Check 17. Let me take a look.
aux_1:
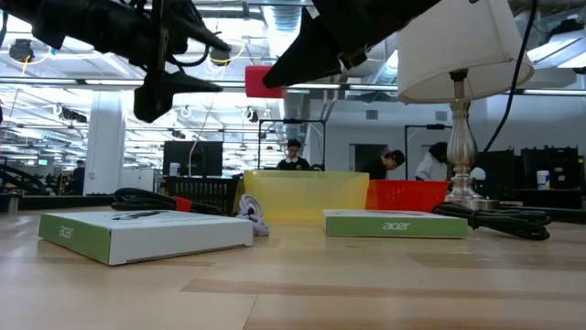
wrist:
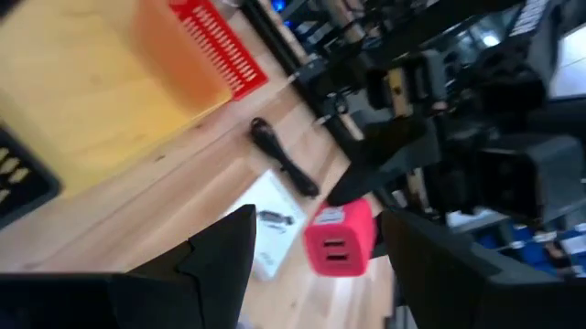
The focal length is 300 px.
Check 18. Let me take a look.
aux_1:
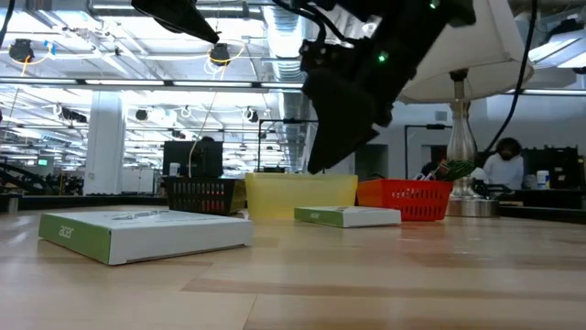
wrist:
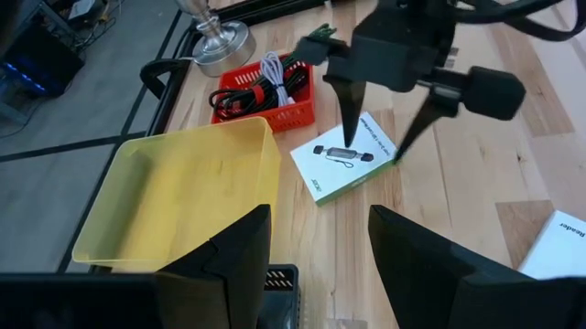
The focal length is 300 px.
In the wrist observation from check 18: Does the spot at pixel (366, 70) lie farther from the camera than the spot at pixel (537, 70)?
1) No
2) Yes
1
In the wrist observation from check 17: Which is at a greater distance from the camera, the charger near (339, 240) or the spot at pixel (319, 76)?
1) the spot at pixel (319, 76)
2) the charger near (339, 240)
1
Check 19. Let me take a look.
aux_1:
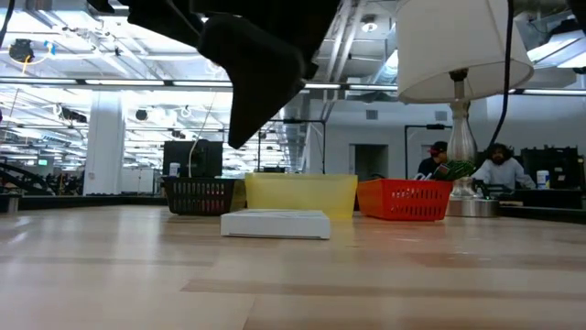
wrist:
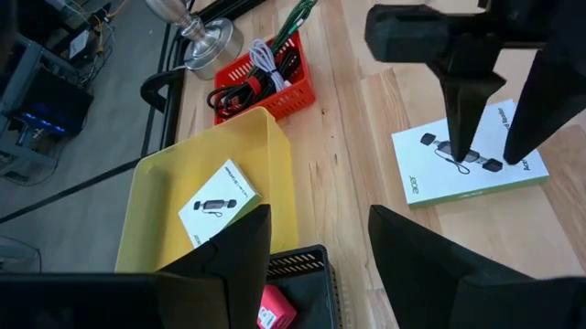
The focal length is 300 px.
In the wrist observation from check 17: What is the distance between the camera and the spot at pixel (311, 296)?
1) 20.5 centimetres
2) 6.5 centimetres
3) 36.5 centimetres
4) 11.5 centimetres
3
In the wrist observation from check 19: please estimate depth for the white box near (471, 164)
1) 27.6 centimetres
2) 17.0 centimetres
1
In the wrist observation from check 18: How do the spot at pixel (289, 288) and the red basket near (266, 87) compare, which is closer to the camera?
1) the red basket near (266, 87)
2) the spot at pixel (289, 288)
2
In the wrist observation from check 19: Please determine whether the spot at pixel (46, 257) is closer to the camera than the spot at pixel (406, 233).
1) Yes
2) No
2
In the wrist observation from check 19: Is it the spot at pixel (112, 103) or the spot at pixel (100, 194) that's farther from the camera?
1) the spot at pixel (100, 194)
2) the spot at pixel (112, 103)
2
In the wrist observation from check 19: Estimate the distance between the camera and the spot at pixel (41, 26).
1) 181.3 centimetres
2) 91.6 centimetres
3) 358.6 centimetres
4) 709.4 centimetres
3
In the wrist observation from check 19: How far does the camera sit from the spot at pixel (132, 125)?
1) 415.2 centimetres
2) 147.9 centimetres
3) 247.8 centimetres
3
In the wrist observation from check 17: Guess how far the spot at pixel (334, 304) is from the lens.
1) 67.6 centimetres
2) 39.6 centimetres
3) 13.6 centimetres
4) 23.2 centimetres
2
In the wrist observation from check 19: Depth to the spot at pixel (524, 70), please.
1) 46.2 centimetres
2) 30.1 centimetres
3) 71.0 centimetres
2
